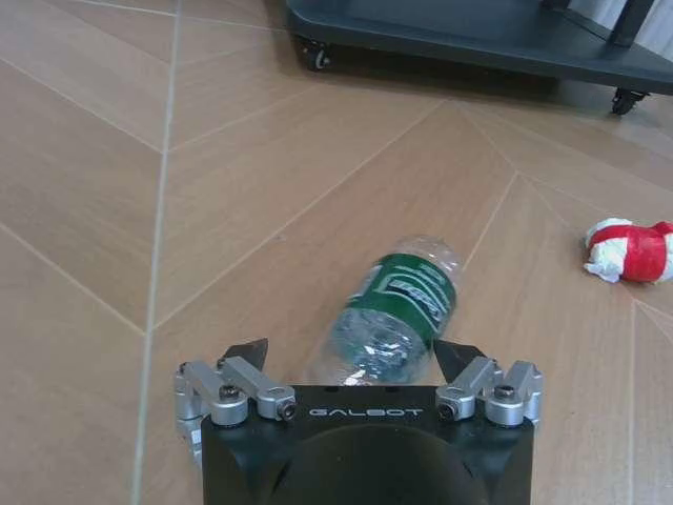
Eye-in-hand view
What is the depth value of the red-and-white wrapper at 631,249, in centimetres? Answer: 33.7 centimetres
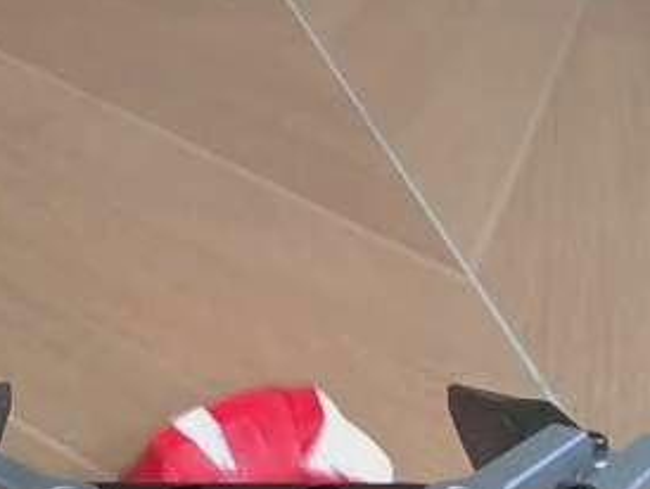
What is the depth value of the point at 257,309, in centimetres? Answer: 32.8 centimetres
